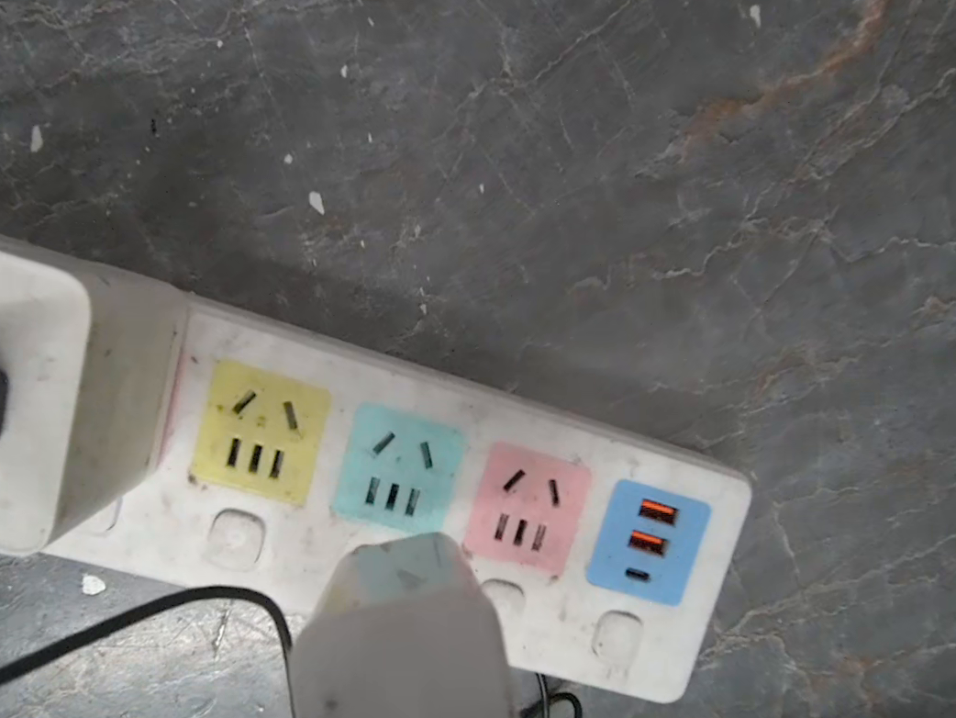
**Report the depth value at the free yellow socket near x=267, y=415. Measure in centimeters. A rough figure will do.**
Roughly 18 centimeters from the viewpoint.

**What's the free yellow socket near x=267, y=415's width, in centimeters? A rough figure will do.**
I'd put it at 3 centimeters.

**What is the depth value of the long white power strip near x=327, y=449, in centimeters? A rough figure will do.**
Estimated at 18 centimeters.

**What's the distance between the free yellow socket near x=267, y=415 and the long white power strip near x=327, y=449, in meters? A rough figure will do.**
Approximately 0.02 meters.

